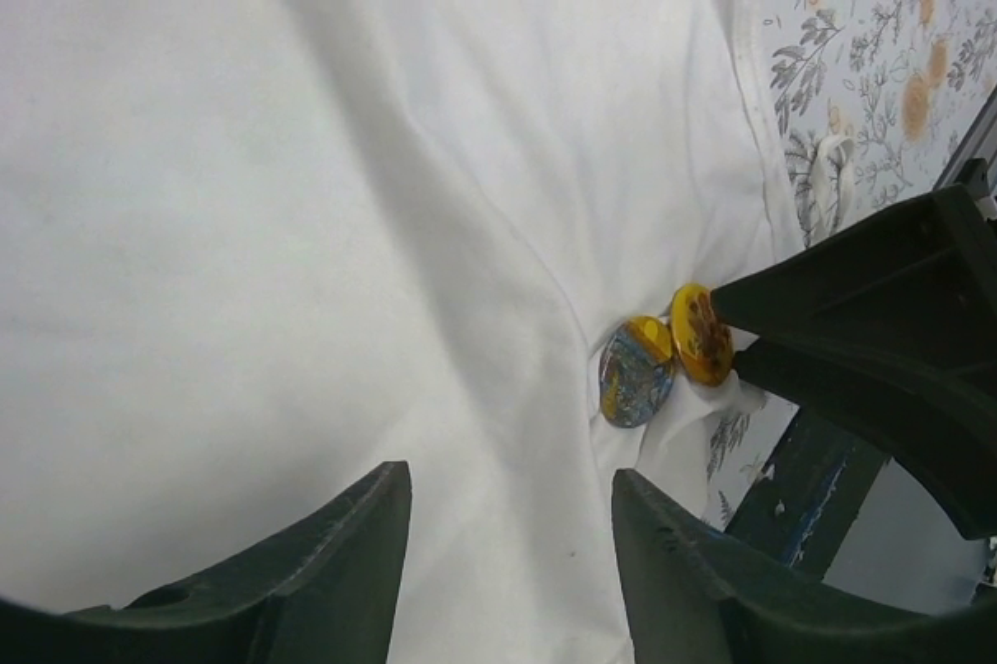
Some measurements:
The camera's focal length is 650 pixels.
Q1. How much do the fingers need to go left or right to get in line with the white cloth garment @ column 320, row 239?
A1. 49 millimeters to the left.

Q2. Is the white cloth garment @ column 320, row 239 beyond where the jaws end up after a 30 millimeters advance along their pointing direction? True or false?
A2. True.

